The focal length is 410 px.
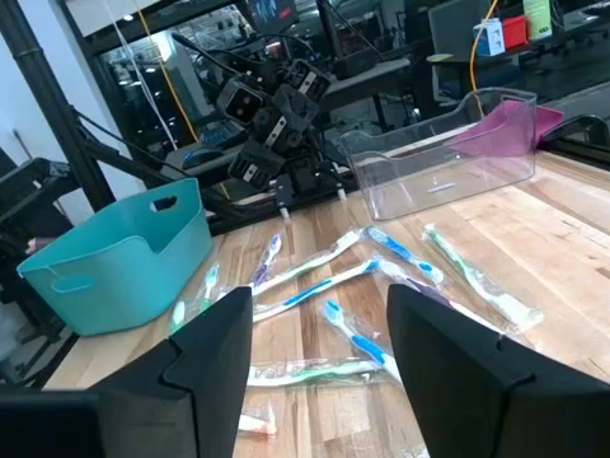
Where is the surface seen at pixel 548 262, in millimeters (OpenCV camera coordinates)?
(230, 32, 398)

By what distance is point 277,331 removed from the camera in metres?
0.43

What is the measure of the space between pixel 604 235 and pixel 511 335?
0.17 meters

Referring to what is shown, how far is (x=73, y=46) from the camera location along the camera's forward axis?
9.713ft

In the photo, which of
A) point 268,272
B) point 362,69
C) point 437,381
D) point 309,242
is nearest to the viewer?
point 437,381

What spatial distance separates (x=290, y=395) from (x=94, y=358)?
0.939ft

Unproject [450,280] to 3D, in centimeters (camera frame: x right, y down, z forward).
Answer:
(14.5, 5.2, 41.9)

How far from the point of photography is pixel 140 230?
749mm

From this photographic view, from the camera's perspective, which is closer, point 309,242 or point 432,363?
point 432,363

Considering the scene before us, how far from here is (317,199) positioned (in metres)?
0.74

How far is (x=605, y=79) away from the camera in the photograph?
3641mm

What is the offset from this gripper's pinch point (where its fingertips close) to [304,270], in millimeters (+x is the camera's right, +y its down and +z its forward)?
(-7, 34, 419)

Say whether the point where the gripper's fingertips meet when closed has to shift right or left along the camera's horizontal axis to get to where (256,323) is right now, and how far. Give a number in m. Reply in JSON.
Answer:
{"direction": "left", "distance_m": 0.061}

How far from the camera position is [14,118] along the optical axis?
227.1cm

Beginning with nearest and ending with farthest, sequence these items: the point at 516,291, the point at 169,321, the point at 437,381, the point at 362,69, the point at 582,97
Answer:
1. the point at 437,381
2. the point at 516,291
3. the point at 169,321
4. the point at 362,69
5. the point at 582,97

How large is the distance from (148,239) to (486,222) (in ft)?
1.86

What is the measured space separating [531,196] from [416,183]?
5.65 inches

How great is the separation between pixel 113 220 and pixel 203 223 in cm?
18.3

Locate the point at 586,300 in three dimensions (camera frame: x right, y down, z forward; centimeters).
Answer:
(22.7, 5.8, 33.9)

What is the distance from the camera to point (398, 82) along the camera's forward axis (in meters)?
1.21

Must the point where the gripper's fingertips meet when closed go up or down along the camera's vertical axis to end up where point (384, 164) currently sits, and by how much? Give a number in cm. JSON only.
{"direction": "up", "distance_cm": 10.8}

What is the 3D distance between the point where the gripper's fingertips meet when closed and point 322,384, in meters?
0.26

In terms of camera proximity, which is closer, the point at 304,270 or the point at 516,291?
the point at 516,291

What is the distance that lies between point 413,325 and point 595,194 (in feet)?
1.67

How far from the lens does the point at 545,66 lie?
11.869 ft

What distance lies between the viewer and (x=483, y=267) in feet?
1.39

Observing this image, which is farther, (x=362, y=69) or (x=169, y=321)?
(x=362, y=69)
